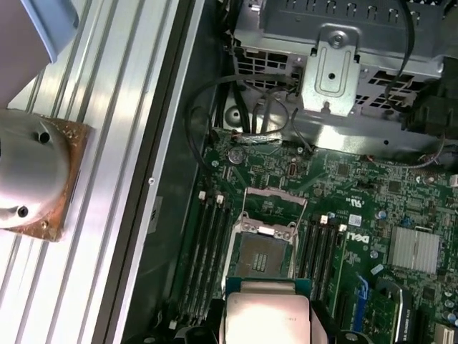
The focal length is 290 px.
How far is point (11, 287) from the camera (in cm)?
36.3
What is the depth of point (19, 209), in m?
0.339
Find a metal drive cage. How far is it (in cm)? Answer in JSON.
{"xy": [337, 44], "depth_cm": 26.3}
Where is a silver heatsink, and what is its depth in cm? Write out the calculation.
Location: (413, 251)
Opposite edges: (410, 269), (418, 231)
Span in the image = sqrt((418 - 410)**2 + (269 - 231)**2) = 39 px
Physical span ~ 4.0 cm
Depth = focal length * physical span / span in the image = 290 * 4.0 / 39 = 29.7 cm
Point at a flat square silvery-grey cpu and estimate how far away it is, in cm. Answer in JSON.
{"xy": [265, 312], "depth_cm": 14.6}
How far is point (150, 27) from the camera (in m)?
0.404
